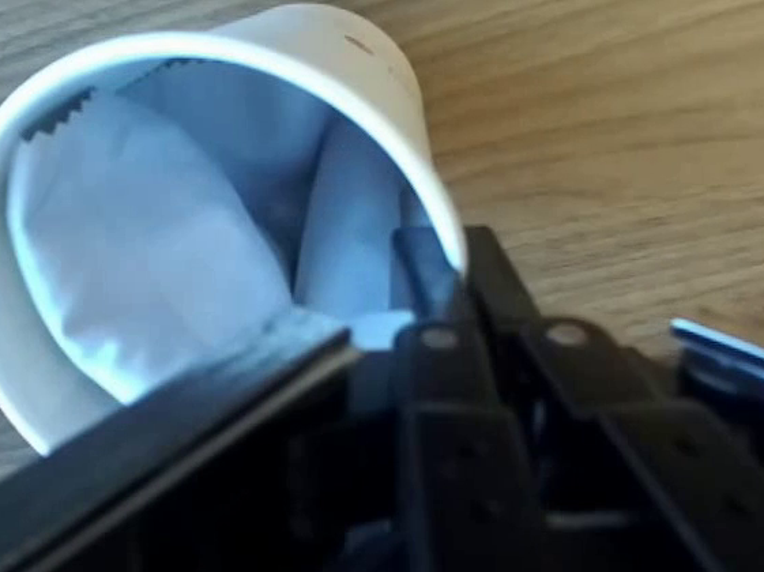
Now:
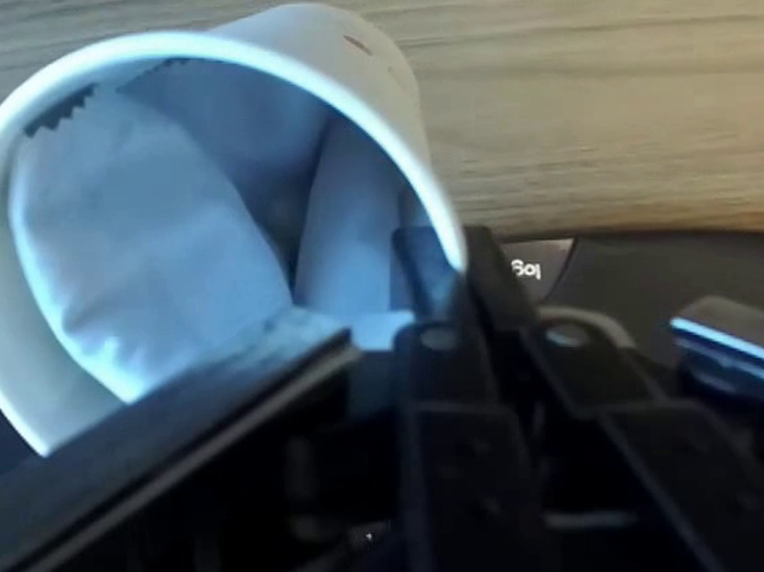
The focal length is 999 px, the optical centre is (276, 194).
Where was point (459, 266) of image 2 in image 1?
on the gripper
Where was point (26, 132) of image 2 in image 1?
moved
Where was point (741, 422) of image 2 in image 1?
on the gripper
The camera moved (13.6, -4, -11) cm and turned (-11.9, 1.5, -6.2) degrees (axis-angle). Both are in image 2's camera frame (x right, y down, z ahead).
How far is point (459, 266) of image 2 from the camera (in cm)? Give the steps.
Match in image 1: it moves with the camera, so can't triangulate
Estimated depth ~ 15.1 cm
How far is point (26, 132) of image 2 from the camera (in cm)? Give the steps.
Match in image 1: it moved, so can't triangulate
Estimated depth ~ 16.1 cm
